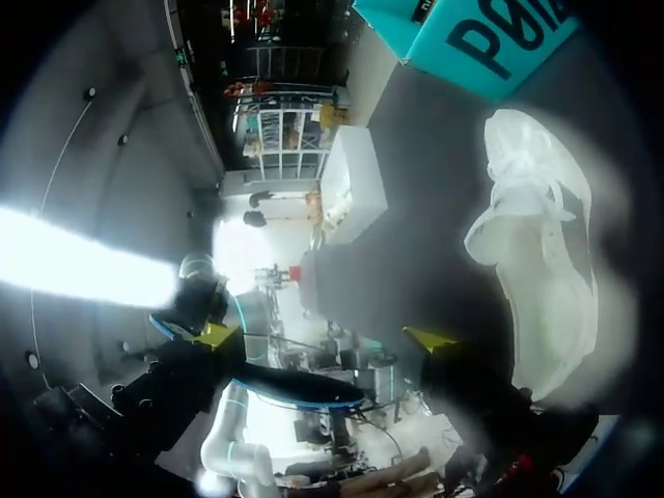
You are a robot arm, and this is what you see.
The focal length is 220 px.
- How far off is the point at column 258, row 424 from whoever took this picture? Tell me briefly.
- Roughly 342 cm.
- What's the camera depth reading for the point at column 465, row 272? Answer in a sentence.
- I'd say 30 cm.
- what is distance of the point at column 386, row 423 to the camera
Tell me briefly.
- Around 205 cm.
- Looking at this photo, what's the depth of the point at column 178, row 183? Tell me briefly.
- Estimated at 380 cm.
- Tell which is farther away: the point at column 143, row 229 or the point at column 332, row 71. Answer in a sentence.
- The point at column 332, row 71 lies farther out.
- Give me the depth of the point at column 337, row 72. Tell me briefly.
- Approximately 306 cm.
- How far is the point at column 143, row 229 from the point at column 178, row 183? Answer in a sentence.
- It's about 161 cm.
